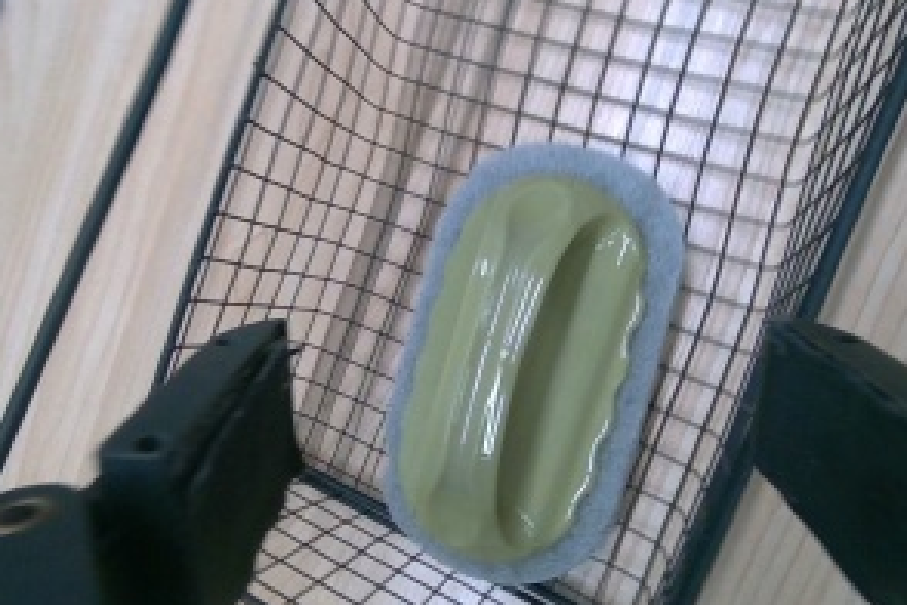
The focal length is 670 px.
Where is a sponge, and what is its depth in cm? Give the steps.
Position in the image: (550, 285)
Edge pixels: (476, 574), (583, 149)
Span in the image = √((583 - 476)² + (574 - 149)²) = 438 px
Actual span ≈ 13.3 cm
Distance from the camera = focal length × actual span / span in the image = 670 × 13.3 / 438 = 20.3 cm
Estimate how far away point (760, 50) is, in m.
0.21
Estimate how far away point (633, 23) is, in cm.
22.1
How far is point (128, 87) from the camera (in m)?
0.29
